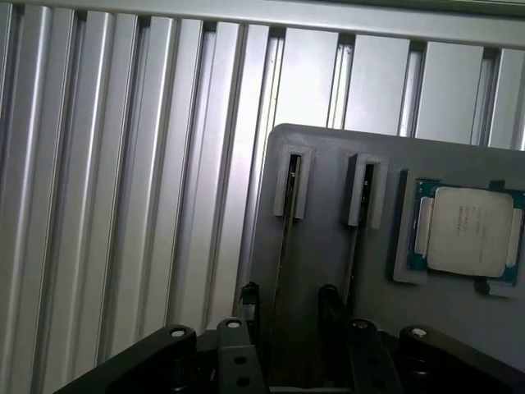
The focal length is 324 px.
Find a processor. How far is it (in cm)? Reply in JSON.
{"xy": [461, 230], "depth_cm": 15.5}
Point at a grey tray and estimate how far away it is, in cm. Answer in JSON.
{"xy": [320, 247], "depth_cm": 17.3}
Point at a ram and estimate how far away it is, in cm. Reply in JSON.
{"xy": [284, 248], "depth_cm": 16.7}
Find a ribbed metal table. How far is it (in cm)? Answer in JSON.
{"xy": [124, 206], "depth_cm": 19.4}
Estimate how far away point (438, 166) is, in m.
0.168
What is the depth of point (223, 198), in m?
0.189
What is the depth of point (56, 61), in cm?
19.4
